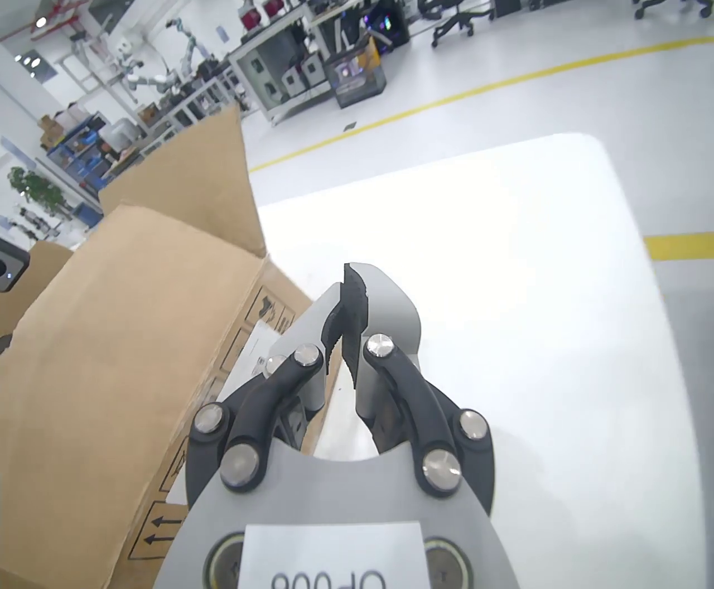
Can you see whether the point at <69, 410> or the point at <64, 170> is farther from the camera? point at <64, 170>
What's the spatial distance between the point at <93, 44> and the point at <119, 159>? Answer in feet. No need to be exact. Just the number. 7
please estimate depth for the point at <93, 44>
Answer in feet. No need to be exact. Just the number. 13
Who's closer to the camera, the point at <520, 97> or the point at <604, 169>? point at <604, 169>
